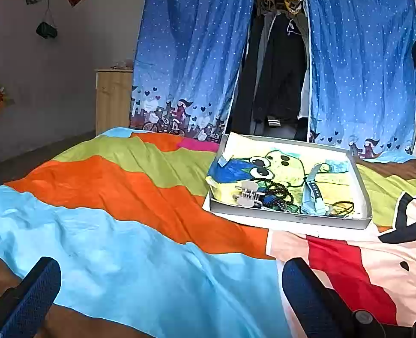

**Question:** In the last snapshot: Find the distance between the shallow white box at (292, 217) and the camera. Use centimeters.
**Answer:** 48.8 cm

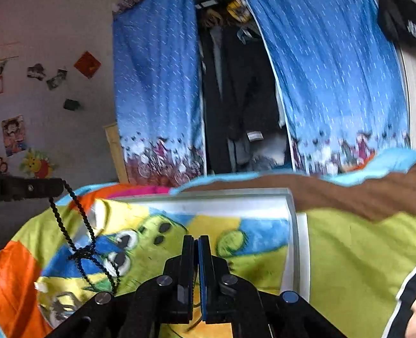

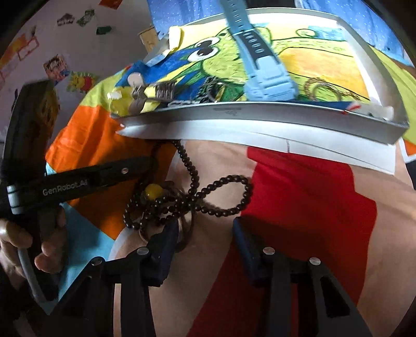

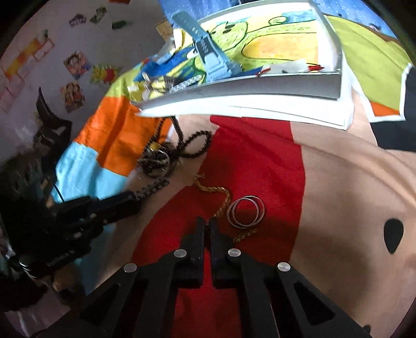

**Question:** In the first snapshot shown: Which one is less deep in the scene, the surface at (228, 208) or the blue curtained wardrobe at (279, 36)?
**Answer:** the surface at (228, 208)

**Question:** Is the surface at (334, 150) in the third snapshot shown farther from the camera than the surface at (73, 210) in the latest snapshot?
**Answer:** no

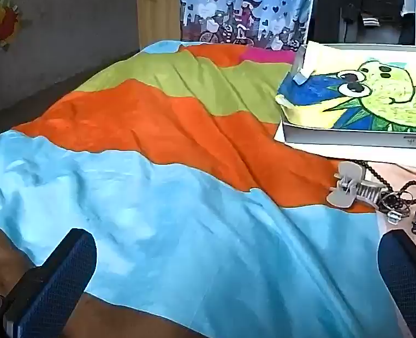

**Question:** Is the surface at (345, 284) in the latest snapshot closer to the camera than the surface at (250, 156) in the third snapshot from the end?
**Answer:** no

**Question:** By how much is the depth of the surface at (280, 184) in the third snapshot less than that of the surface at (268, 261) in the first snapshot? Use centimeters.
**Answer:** 26.3 cm

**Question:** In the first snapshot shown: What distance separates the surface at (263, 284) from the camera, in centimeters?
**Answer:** 33.2 cm

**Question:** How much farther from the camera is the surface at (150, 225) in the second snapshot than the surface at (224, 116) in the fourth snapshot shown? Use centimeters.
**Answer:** 11.1 cm

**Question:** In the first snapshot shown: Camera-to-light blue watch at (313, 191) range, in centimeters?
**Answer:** 48.6 cm

